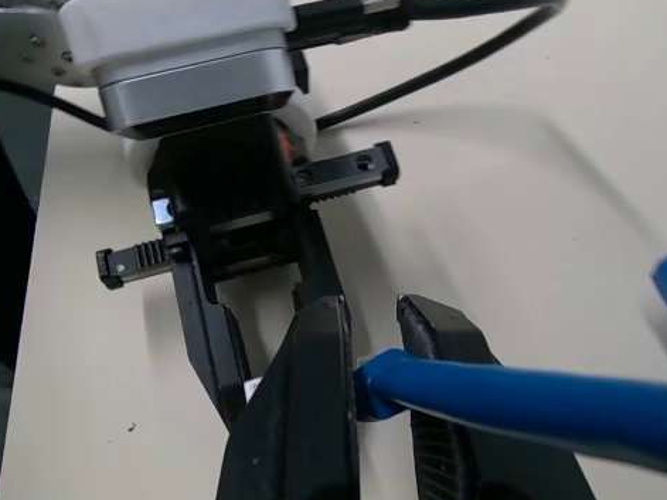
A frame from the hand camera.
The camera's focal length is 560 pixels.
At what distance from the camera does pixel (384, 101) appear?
25 centimetres

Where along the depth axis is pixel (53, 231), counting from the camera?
24 centimetres

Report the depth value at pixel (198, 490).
17 centimetres

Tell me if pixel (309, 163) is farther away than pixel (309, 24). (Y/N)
Y

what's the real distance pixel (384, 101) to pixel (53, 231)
16 centimetres

